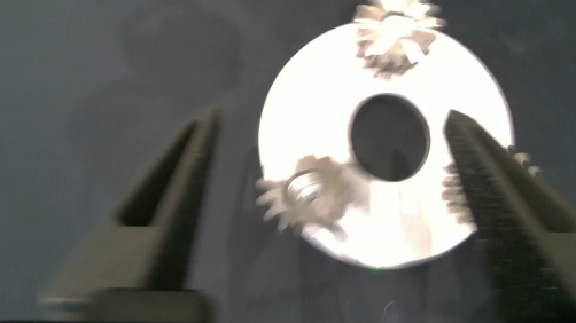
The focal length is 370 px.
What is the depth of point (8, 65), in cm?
21.7
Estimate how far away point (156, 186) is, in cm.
8.9
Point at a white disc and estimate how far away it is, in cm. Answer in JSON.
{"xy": [398, 226], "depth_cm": 20.3}
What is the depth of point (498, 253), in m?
0.089
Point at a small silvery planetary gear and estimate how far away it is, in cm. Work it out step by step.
Position in the image: (396, 21)
Edges: (366, 4), (424, 56)
Apparent span = √((424 - 366)² + (56 - 4)²) = 78 px
Actual span ≈ 4.6 cm
Depth = focal length × actual span / apparent span = 370 × 4.6 / 78 = 21.8 cm
